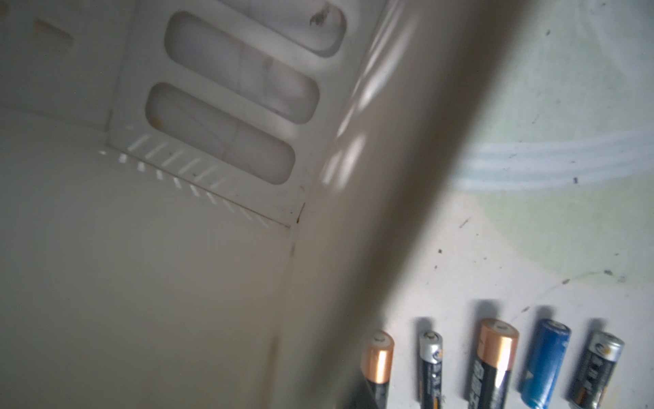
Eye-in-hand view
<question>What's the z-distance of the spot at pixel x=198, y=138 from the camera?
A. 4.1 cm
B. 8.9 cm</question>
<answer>B</answer>
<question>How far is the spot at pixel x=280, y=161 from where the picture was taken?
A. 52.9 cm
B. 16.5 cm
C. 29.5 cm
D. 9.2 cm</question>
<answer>D</answer>
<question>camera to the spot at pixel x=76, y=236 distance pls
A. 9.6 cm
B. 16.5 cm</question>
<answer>A</answer>
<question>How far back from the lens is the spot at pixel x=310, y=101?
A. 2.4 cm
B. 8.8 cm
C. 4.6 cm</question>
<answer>B</answer>
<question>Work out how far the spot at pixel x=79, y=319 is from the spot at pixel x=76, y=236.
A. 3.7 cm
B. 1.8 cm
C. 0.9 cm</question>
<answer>A</answer>
